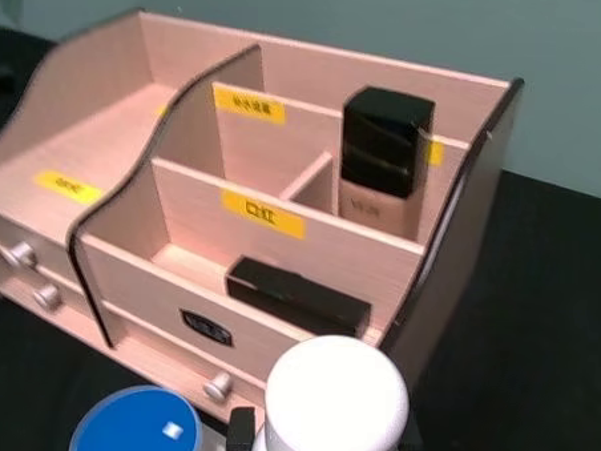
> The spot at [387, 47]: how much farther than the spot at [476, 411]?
I'd say 206 millimetres.
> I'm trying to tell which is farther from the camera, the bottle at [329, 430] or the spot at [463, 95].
The farther one is the spot at [463, 95].
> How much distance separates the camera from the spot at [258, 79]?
The spot at [258, 79] sits about 356 millimetres away.
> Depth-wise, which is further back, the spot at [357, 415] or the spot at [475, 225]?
The spot at [475, 225] is farther.
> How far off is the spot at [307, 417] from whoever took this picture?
About 116 millimetres from the camera.
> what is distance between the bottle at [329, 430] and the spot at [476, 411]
Straight line: 193 millimetres.
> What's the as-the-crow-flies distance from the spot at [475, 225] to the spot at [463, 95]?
72 millimetres
